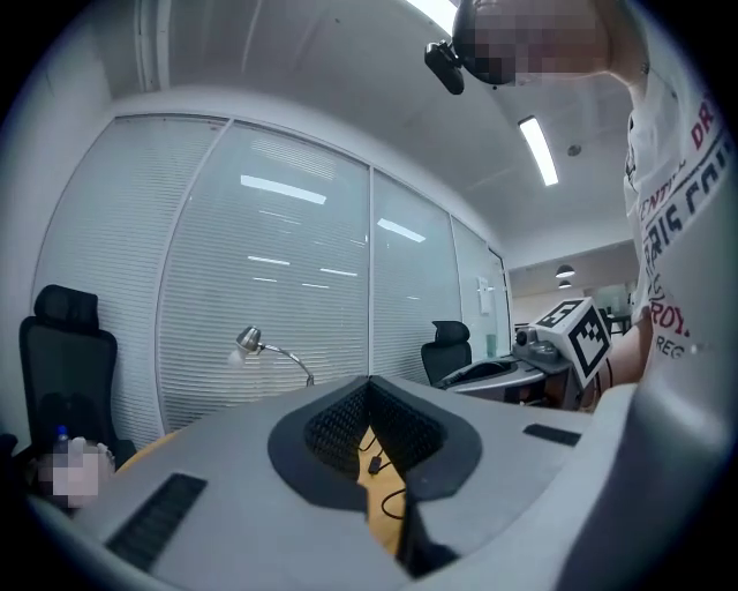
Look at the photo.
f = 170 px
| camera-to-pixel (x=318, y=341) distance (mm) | 856 |
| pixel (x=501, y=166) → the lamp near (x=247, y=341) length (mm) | 3228 |
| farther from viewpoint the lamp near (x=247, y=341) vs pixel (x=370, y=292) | pixel (x=370, y=292) |
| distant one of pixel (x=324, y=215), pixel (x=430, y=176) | pixel (x=430, y=176) |
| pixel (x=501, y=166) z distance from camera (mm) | 1773 |
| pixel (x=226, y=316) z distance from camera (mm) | 645 |
